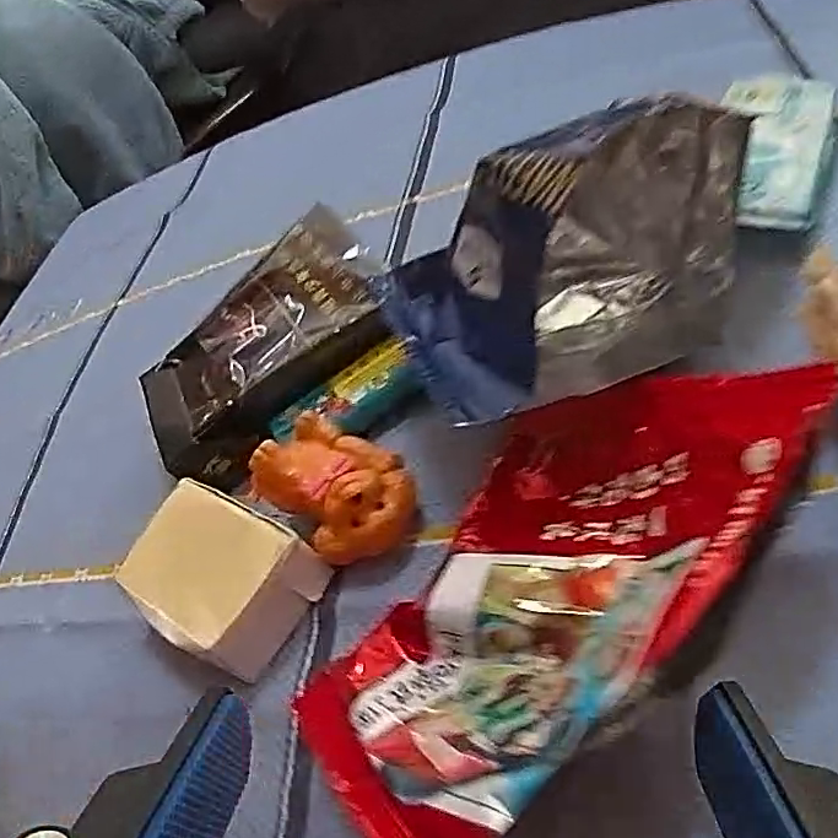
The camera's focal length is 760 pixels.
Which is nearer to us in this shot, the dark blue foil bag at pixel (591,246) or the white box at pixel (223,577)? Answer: dark blue foil bag
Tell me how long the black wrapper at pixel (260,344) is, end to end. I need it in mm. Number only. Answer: 82
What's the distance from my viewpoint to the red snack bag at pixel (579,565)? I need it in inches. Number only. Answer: 6
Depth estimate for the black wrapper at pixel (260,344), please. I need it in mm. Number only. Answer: 213
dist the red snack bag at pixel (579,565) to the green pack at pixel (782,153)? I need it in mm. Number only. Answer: 152
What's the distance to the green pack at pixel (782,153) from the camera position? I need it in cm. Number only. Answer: 20
